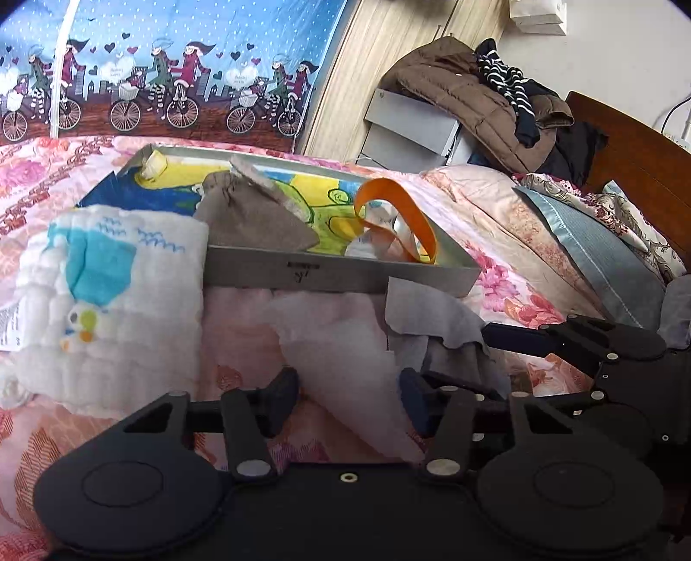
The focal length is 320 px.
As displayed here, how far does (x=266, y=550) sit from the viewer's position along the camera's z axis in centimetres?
3.8

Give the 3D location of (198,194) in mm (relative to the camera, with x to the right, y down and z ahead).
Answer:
(-164, -111, 309)

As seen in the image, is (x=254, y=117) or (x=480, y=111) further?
(x=254, y=117)

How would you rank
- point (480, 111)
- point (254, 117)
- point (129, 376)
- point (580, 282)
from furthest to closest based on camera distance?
1. point (254, 117)
2. point (480, 111)
3. point (580, 282)
4. point (129, 376)

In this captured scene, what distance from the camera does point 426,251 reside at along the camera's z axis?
28.8 centimetres

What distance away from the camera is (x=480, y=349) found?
0.206 m

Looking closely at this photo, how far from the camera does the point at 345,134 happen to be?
3.509 ft

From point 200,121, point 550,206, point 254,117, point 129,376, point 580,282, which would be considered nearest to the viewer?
point 129,376

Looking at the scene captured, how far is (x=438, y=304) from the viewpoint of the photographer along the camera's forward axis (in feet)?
0.748

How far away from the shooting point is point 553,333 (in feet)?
0.600

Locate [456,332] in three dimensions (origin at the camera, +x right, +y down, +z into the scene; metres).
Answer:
(0.073, 0.024, 0.211)

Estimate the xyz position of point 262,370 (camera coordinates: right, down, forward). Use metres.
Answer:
(-0.049, 0.041, 0.174)

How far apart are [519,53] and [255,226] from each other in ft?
4.809

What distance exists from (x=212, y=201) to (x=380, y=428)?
218 millimetres

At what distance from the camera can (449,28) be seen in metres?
0.878

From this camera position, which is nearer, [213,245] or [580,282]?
[213,245]

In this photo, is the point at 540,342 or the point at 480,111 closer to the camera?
the point at 540,342

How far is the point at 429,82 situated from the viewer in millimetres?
754

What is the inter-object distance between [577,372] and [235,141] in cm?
103.9

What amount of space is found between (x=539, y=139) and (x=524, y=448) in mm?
936

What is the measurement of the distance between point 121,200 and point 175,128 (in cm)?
72.1

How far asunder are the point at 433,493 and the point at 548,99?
1085 millimetres

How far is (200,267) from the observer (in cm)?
16.8
